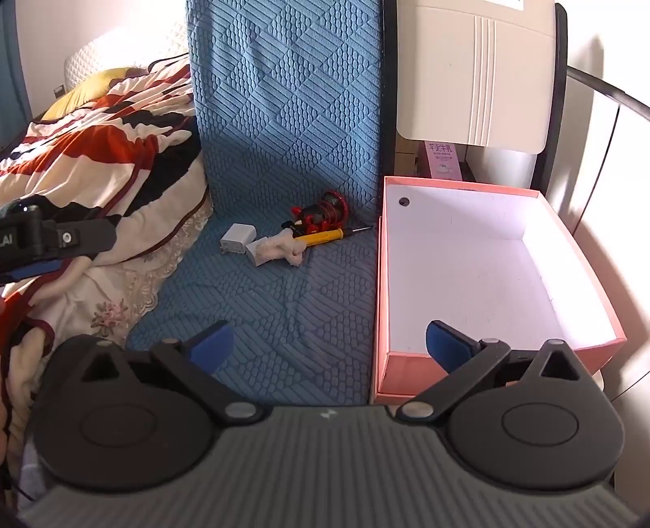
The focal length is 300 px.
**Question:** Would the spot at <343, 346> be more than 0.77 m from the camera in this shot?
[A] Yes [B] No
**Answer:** [B] No

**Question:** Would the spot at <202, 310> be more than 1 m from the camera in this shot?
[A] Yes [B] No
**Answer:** [B] No

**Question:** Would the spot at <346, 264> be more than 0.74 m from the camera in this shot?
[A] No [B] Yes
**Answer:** [A] No

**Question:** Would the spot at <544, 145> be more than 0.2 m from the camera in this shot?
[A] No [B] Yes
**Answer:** [B] Yes

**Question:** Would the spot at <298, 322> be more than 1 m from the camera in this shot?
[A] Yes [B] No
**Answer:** [B] No

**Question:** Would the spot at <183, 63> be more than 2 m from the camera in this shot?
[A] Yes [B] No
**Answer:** [B] No

